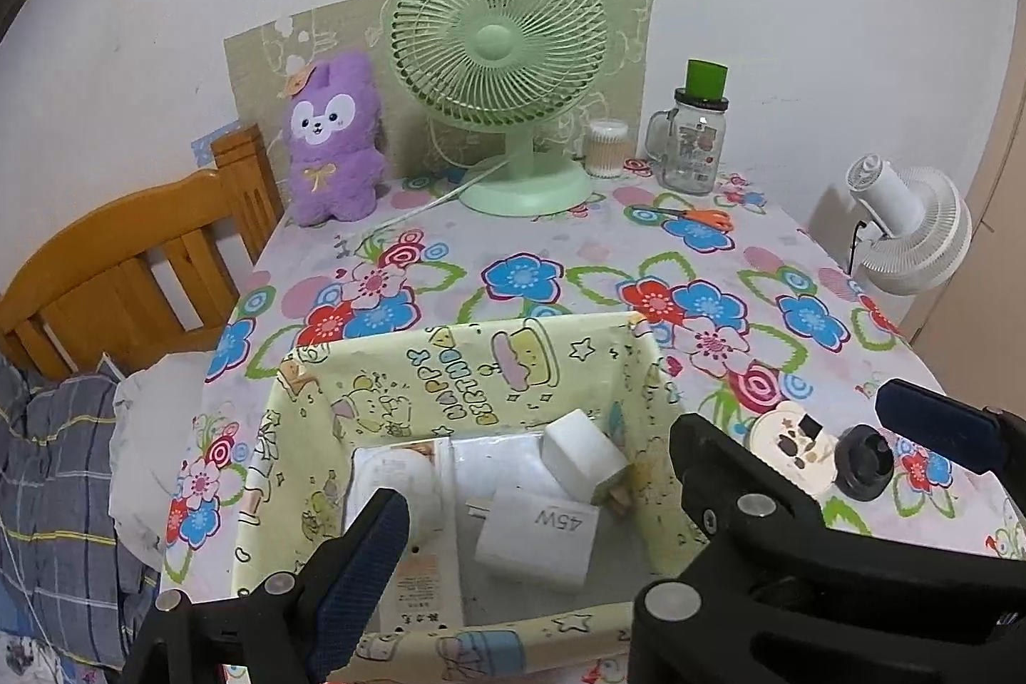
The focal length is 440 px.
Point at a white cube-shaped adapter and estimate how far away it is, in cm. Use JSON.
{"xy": [582, 458], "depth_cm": 22.9}
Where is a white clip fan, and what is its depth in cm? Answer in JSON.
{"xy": [906, 227], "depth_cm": 59.6}
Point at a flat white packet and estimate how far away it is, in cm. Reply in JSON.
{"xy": [421, 583], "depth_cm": 19.4}
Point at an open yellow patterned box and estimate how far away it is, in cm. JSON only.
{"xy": [614, 334], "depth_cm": 23.0}
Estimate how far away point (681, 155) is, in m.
0.507
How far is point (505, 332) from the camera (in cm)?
21.8
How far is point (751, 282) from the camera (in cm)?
41.6
